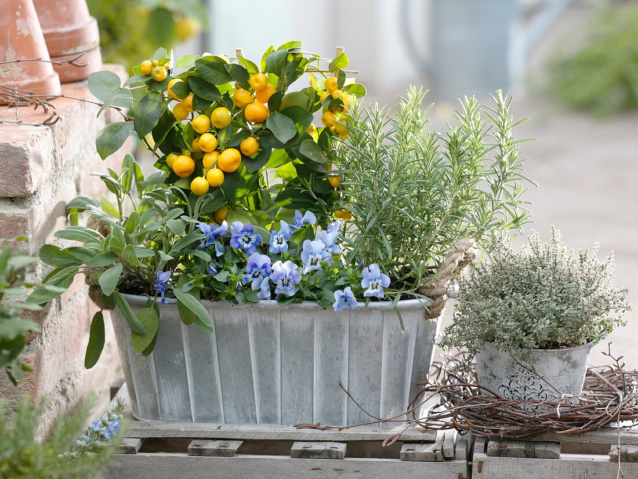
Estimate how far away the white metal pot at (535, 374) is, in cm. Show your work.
Edges: (476, 372), (586, 370)
Actual span ≈ 13.8 cm
Span in the image = sqrt((586 - 476)^2 + (372 - 370)^2) = 110 px
Focal length ≈ 2060 px
Distance = focal length * actual span / span in the image = 2060 * 13.8 / 110 = 258.4 cm
